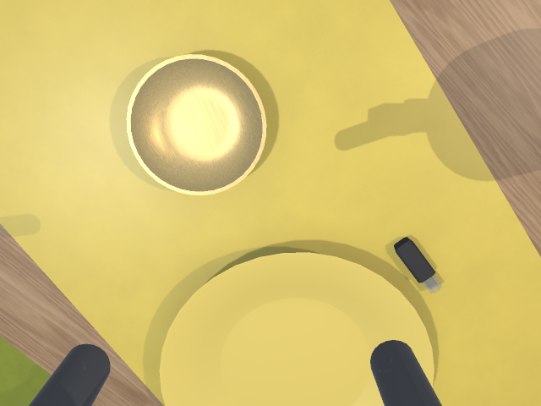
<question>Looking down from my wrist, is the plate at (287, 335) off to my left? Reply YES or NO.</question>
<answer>NO.</answer>
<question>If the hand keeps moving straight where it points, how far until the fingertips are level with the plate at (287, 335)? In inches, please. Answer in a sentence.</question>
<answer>In the gripper's forward direction, the gap from the tips to the plate at (287, 335) measures 9.9 in.</answer>
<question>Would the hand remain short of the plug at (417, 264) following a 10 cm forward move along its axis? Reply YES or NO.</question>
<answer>YES.</answer>
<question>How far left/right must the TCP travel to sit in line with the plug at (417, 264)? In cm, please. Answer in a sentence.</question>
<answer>The lateral move that lines the hand up with the plug at (417, 264) is 13.2 cm to the right.</answer>
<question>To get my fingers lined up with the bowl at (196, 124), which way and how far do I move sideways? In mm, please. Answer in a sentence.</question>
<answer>The left-right offset of the bowl at (196, 124) with respect to the end effector is 49 mm to the left.</answer>
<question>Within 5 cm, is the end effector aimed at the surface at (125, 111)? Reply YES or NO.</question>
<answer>NO.</answer>
